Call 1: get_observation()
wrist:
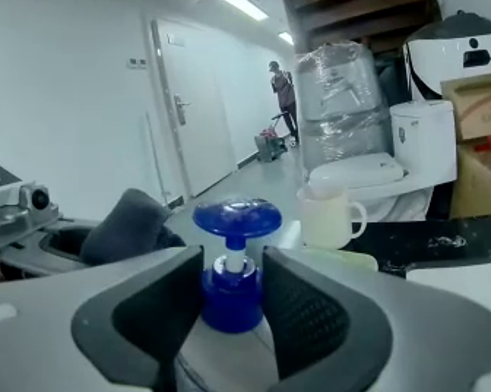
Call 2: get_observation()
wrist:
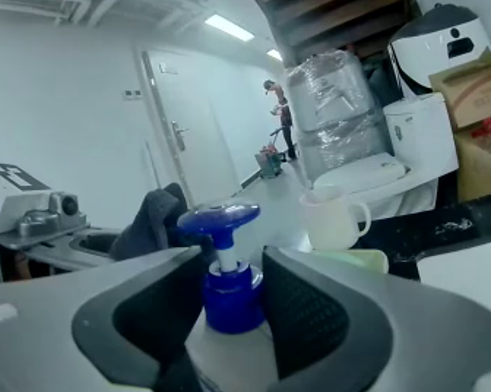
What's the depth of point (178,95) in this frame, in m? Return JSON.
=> {"estimate_m": 2.25}
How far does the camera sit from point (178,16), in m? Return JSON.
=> {"estimate_m": 1.86}
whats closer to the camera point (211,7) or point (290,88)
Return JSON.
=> {"estimate": "point (290,88)"}
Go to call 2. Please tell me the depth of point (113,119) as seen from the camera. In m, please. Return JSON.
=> {"estimate_m": 1.64}
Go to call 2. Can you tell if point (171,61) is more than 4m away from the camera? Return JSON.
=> {"estimate": false}
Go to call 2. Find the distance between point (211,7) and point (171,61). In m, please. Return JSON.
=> {"estimate_m": 0.81}
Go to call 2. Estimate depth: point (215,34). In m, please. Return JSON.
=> {"estimate_m": 2.82}
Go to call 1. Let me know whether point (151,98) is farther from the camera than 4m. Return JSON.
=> {"estimate": false}
